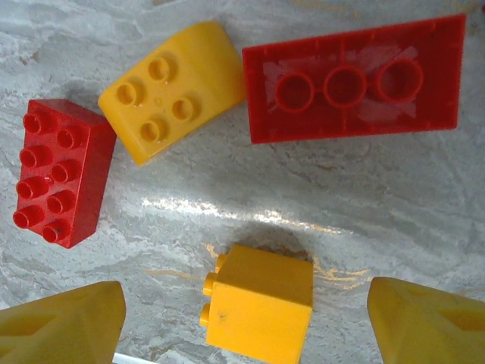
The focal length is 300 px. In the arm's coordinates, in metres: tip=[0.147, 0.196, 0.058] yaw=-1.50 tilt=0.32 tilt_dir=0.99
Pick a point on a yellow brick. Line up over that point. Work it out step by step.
Yellow brick: pixel (258, 302)
Going straight down, the gripper lands at: (271, 235)
Gap right in the picture ≈ 0.000 m
Gap up in the picture ≈ -0.013 m
Picture right, in the arm's axes = (cos(yaw), sin(yaw)) = (cos(-1.50), sin(-1.50)) = (0.071, -0.997)
Picture up, in the arm's axes = (-sin(yaw), cos(yaw)) = (0.997, 0.071)
Move = gap right × picture right + gap up × picture up = 0.000 × (0.071, -0.997) + (-0.013) × (0.997, 0.071) = (-0.013, -0.001) m
Target = tip + move = (0.147, 0.196) + (-0.013, -0.001) = (0.134, 0.195) m
Length of the move = √((-0.013)² + (-0.001)²) = 0.013 m
Lined up before the move (within 0.02 m)? 0.013 < 0.02, so yes
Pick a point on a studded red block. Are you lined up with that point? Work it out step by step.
Studded red block: pixel (64, 182)
Going straight down, the gripper lands at: (271, 235)
Gap right in the picture ≈ -0.086 m
Gap up in the picture ≈ 0.028 m
Picture right, in the arm's axes = (cos(yaw), sin(yaw)) = (cos(-1.50), sin(-1.50)) = (0.071, -0.997)
Picture up, in the arm's axes = (-sin(yaw), cos(yaw)) = (0.997, 0.071)
Move = gap right × picture right + gap up × picture up = -0.086 × (0.071, -0.997) + 0.028 × (0.997, 0.071) = (0.022, 0.088) m
Target = tip + move = (0.147, 0.196) + (0.022, 0.088) = (0.169, 0.284) m
Length of the move = √(0.022² + 0.088²) = 0.091 m
Lined up (within 0.02 m)? 0.091 ≥ 0.02, so no
